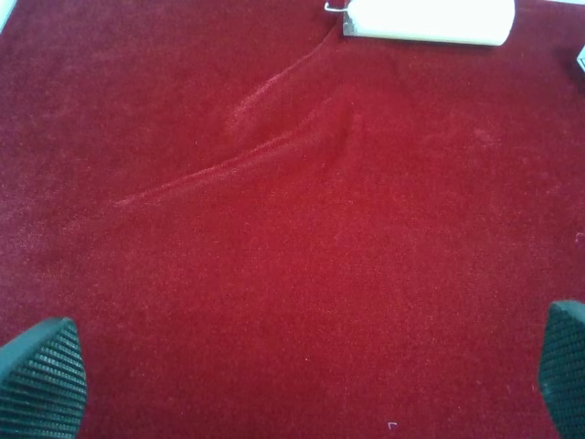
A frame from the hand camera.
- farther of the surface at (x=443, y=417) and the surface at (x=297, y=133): the surface at (x=297, y=133)
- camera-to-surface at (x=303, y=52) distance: 20.9 inches
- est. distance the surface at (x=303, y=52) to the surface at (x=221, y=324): 11.1 inches
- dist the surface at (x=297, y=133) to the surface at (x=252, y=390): 8.7 inches
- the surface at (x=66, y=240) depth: 15.7 inches
